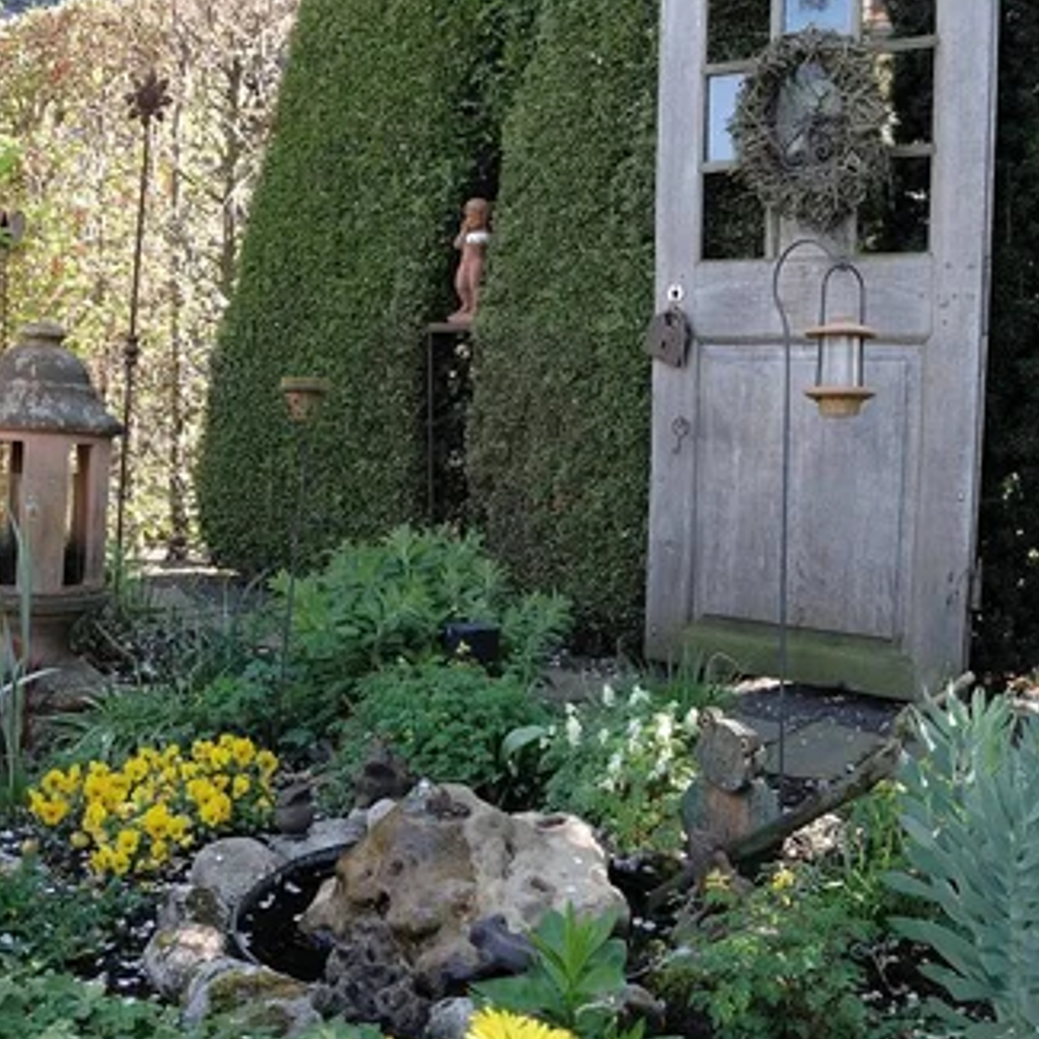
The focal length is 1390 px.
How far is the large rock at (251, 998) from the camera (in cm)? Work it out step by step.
Endpoints: (184, 990), (319, 1014)
Actual size ≈ 18.7 cm
Size in the image = √((319 − 184)² + (1014 − 990)²) = 137 px
Distance from the camera = focal length × actual size / size in the image = 1390 × 18.7 / 137 = 189.7 cm
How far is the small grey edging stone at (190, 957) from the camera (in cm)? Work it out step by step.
Endpoints: (152, 987), (219, 929)
Actual size ≈ 13.3 cm
Size in the image = √((219 − 152)² + (987 − 929)²) = 89 px
Distance from the camera = focal length × actual size / size in the image = 1390 × 13.3 / 89 = 207.7 cm
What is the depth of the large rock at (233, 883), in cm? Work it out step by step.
Endpoints: (281, 856), (223, 923)
Actual size ≈ 15.6 cm
Size in the image = √((281 − 223)² + (923 − 856)²) = 89 px
Distance from the camera = focal length × actual size / size in the image = 1390 × 15.6 / 89 = 243.6 cm
